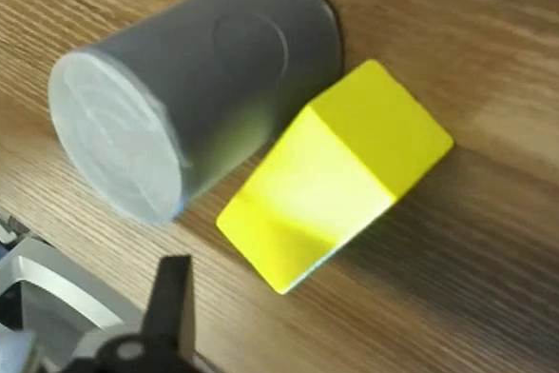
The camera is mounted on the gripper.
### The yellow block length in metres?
Roughly 0.062 m at its longest.

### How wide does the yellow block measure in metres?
Something like 0.029 m.

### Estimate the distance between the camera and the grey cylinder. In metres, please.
That's 0.151 m.

